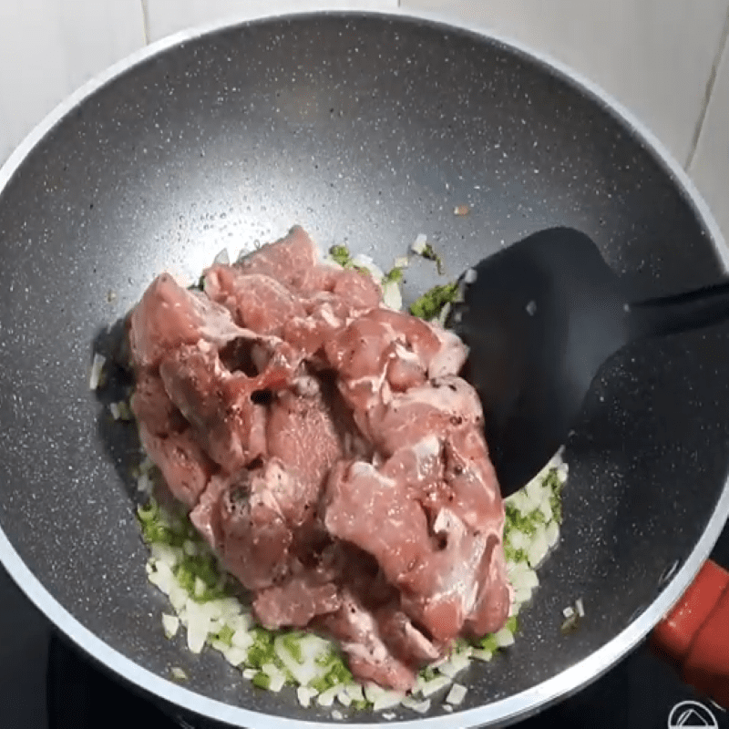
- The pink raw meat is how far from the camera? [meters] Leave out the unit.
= 0.695
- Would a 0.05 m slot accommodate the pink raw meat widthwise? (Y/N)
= N
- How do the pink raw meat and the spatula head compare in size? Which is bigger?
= pink raw meat
